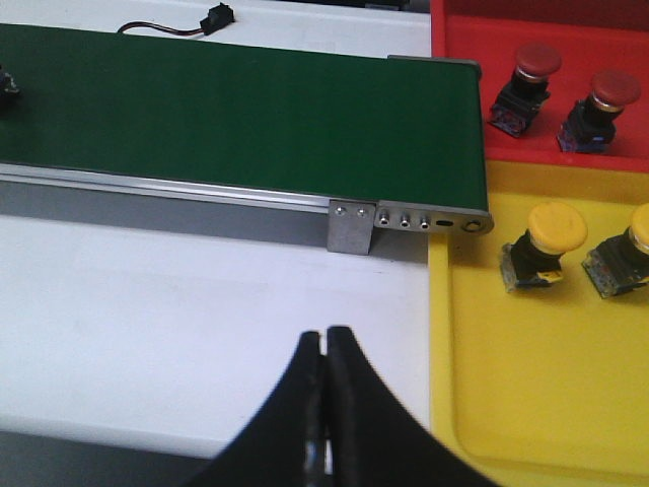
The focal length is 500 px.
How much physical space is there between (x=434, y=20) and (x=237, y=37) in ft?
0.69

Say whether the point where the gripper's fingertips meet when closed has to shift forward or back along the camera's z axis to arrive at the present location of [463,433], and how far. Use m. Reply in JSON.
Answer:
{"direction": "forward", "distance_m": 0.213}

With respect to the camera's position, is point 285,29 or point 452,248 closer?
point 452,248

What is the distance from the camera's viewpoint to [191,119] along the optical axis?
383mm

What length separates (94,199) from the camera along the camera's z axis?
0.43m

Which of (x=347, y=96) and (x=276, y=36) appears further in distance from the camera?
(x=276, y=36)

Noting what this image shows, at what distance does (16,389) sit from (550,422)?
35.9cm

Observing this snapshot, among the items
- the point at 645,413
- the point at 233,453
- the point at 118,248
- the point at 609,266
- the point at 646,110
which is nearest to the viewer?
the point at 233,453

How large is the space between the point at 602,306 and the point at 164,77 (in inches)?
15.14

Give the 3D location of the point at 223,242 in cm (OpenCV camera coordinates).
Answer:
(-8.0, 0.9, 40.8)

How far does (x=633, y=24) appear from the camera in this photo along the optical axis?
21.56 inches

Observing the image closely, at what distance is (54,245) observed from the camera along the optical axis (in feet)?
1.33

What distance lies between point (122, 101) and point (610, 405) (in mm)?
416

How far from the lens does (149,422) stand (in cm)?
33.2

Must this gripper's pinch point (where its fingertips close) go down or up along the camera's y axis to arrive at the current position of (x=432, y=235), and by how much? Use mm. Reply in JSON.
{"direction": "up", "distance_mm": 29}

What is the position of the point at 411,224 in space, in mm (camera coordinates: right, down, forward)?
(63, -5, 352)

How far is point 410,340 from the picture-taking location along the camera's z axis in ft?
1.20

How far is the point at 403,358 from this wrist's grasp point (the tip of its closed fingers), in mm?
254

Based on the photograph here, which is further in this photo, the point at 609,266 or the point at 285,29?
the point at 285,29

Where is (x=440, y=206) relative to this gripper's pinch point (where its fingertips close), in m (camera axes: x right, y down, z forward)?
(0.079, -0.049, 0.226)

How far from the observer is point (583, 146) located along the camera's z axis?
1.414ft

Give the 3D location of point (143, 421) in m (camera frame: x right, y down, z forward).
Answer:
(-0.117, 0.125, 0.332)

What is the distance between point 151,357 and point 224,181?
13.5cm

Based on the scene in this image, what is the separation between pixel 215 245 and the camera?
1.334 feet

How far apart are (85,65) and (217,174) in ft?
0.54

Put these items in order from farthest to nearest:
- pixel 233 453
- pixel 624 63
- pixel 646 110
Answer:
pixel 624 63 → pixel 646 110 → pixel 233 453

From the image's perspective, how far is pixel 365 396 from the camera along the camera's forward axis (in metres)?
0.08
